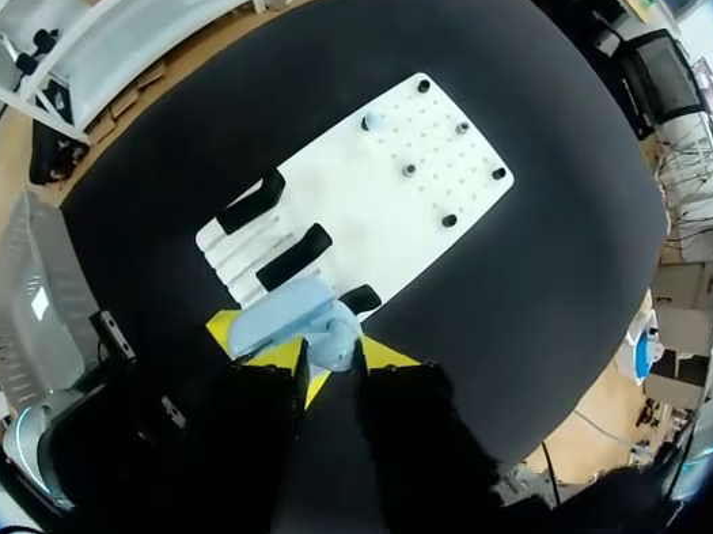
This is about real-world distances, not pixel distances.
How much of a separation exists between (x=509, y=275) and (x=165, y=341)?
36.6 cm

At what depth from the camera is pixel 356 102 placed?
0.26 m

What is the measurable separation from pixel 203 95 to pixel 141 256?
18.9 centimetres

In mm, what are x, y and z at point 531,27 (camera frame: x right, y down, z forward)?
(303, -380, 280)

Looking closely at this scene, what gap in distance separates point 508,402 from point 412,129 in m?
0.32

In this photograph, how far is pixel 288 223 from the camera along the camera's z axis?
0.25 metres

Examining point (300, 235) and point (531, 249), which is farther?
point (531, 249)

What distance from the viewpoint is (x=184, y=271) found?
9.65 inches

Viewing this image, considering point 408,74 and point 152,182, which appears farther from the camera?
point 408,74

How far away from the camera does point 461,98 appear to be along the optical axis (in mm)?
267

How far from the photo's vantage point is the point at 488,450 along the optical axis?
27.6 centimetres

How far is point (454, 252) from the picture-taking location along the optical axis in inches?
10.49

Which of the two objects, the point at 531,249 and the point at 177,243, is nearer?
the point at 177,243

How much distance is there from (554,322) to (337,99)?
35.2 cm

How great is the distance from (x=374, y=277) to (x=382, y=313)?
3.4 cm

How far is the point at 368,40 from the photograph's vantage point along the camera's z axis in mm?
258

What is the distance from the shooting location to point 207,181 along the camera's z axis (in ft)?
0.81

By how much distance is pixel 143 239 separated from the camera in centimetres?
24.1

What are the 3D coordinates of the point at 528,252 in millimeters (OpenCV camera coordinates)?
(190, -12, 275)

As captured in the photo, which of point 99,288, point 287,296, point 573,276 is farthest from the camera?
point 573,276

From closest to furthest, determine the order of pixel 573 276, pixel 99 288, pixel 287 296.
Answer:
pixel 287 296 → pixel 99 288 → pixel 573 276

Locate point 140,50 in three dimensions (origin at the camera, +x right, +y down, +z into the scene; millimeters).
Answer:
(-1012, -986, 758)

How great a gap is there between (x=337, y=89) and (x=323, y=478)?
0.43 m
